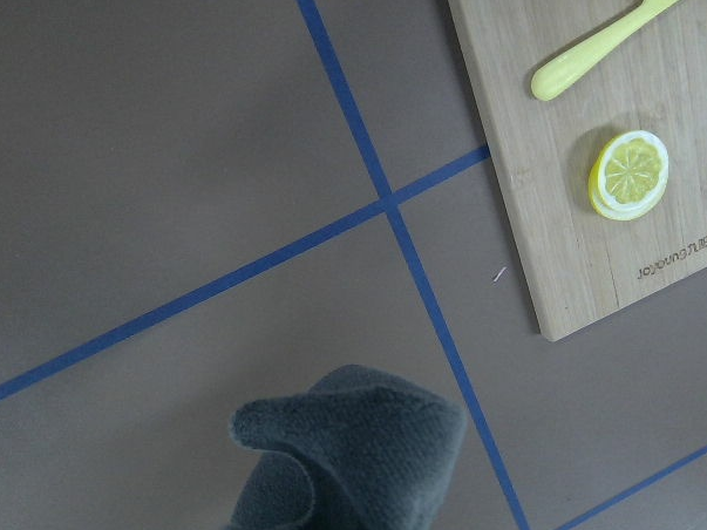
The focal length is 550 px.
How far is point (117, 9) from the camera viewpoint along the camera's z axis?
0.314m

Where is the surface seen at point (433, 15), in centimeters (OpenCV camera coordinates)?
(5.2, -16.2, 35.7)

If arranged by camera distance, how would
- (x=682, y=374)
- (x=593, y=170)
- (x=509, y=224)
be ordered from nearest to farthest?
(x=593, y=170), (x=509, y=224), (x=682, y=374)

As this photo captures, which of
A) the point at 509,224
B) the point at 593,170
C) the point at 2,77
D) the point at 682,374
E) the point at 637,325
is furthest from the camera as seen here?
the point at 682,374

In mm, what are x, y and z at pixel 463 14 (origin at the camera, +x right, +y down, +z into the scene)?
(70, -159, 348)

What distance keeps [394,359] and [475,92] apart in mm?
208

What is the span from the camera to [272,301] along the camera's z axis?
1.289 ft

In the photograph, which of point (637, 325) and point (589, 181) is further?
point (637, 325)

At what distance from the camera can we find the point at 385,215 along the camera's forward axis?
393mm

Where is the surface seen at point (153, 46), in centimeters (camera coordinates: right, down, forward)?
(-11.9, -13.0, 32.4)

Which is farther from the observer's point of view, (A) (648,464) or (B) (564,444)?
(A) (648,464)

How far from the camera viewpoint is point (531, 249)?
416mm

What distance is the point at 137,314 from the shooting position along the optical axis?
37.2 centimetres

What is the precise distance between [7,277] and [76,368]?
0.250ft

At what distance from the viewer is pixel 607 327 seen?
18.66 inches

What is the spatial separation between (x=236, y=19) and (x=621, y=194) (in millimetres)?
290

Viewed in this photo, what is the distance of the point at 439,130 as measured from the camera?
1.256 ft

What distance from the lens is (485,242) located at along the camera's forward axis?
42.0cm

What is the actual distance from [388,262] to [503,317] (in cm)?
11.4

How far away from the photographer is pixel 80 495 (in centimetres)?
40.5

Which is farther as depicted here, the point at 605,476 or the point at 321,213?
the point at 605,476

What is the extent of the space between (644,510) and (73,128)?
0.627m

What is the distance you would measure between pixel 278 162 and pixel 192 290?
10.6 centimetres
